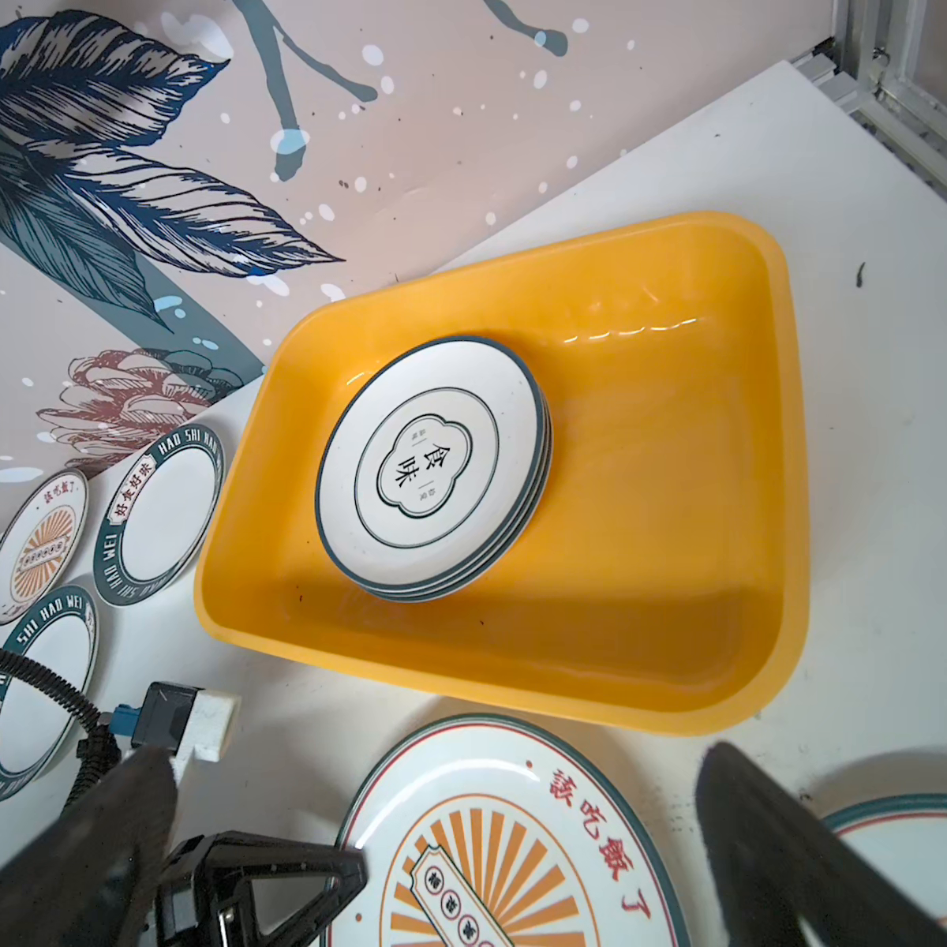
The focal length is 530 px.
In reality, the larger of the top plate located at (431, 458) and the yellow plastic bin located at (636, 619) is the yellow plastic bin.
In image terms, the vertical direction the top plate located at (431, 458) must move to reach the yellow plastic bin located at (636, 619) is down.
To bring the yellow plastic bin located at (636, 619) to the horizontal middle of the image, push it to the left.
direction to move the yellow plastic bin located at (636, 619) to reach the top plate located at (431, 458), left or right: left
